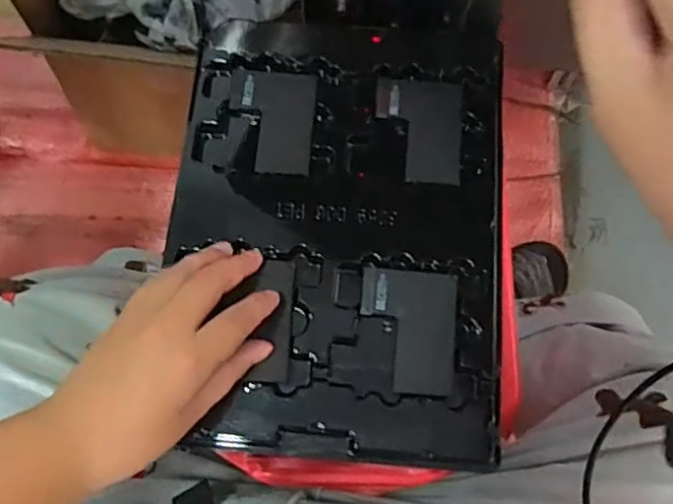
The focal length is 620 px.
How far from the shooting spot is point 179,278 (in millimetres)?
344

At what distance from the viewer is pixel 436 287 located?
1.288 feet

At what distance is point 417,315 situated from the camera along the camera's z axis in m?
0.39

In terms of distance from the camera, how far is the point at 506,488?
45.0cm

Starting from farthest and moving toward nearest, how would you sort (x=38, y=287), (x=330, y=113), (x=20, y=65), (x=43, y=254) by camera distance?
(x=20, y=65)
(x=43, y=254)
(x=38, y=287)
(x=330, y=113)

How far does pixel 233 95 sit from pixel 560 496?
1.186ft

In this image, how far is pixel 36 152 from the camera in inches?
43.26

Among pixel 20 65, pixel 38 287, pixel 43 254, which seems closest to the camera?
pixel 38 287

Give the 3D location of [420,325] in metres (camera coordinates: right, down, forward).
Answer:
(0.053, 0.046, 0.385)

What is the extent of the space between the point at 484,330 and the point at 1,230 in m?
1.03

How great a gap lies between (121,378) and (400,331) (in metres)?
0.17

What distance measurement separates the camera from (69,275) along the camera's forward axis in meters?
0.56

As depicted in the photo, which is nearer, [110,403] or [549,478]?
[110,403]

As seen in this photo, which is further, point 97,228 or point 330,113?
point 97,228

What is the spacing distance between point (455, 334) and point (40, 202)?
3.139 feet

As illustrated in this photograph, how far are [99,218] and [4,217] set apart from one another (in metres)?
0.19

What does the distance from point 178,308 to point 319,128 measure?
167 millimetres

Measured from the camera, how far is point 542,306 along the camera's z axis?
689mm

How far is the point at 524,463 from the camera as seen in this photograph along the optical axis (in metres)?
0.48

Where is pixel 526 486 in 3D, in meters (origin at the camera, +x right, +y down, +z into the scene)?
(0.138, 0.170, 0.446)

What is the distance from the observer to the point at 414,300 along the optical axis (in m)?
0.39

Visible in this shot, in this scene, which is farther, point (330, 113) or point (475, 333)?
point (330, 113)

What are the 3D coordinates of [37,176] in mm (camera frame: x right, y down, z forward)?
(-537, -135, 1108)
